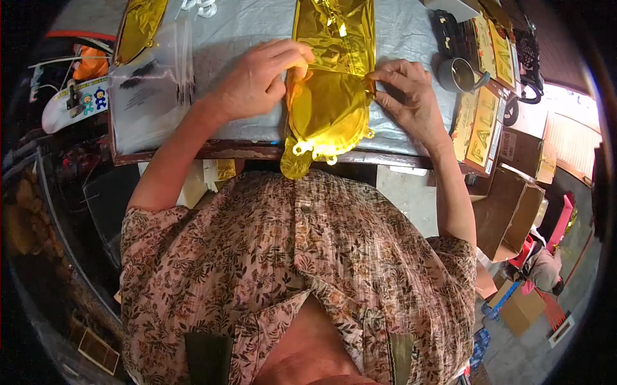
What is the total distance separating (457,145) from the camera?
0.292 meters

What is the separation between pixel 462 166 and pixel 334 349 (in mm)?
393

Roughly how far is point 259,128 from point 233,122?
0.047 meters

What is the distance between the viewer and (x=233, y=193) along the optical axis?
1.089 feet

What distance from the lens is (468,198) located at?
0.826 feet

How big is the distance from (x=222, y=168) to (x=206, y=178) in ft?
0.396

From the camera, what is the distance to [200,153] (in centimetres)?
29.5

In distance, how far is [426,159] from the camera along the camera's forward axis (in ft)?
0.994

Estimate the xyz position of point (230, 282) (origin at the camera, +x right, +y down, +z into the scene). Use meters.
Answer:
(-0.072, 0.089, 0.171)

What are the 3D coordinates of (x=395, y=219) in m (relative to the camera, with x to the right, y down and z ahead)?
(0.147, 0.045, 0.296)

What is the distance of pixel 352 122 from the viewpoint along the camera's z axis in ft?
0.878

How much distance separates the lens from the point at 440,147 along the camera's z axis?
235 mm

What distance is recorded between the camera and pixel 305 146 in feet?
0.863

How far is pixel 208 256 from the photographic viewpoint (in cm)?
20.0

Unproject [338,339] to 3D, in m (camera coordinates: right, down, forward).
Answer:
(0.031, 0.136, 0.144)
